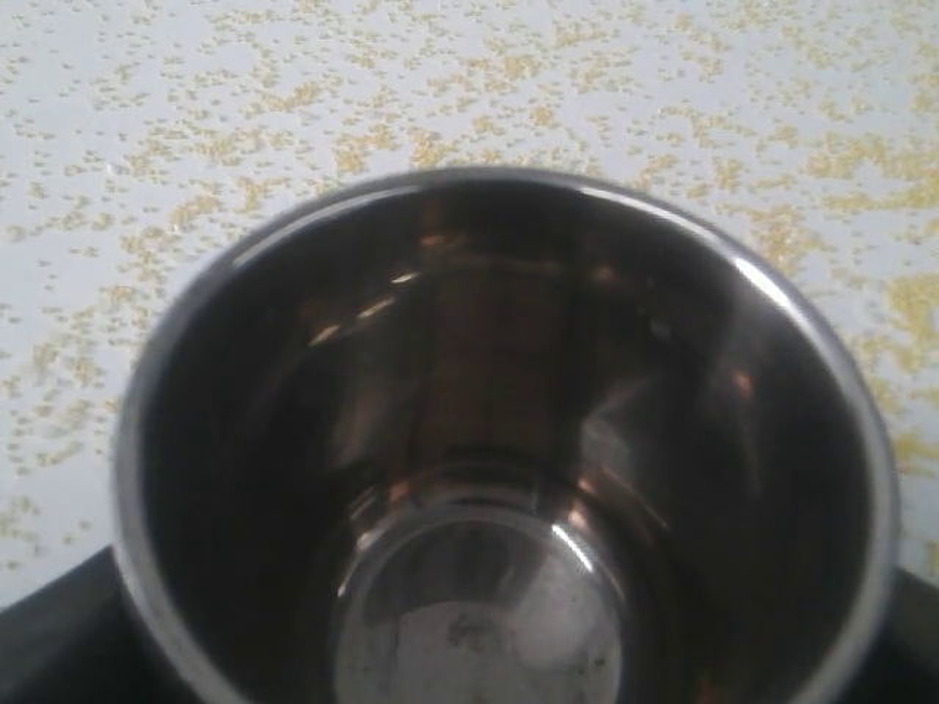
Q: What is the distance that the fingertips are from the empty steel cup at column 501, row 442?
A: about 0.017 m
